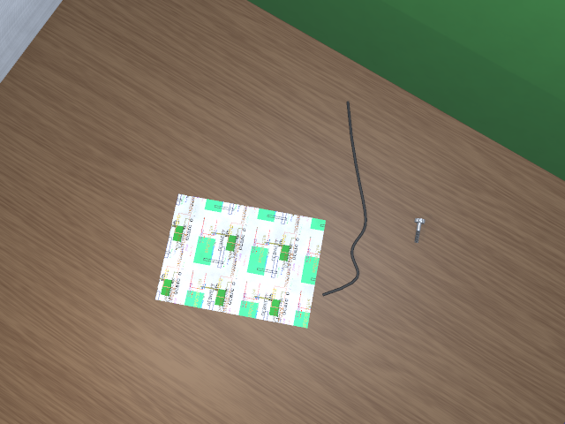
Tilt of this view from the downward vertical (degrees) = 9
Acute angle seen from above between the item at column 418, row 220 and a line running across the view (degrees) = 79
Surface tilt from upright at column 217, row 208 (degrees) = 90
